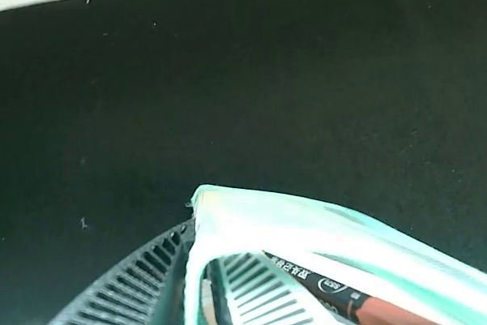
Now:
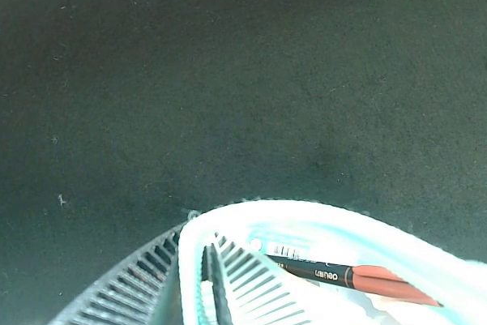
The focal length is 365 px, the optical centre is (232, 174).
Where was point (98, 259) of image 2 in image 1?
hidden
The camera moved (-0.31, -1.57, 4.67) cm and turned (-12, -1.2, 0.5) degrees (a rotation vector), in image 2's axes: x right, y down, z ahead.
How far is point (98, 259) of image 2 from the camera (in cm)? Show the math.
In image 1: hidden, so can't triangulate
Depth by eye ≈ 24.4 cm
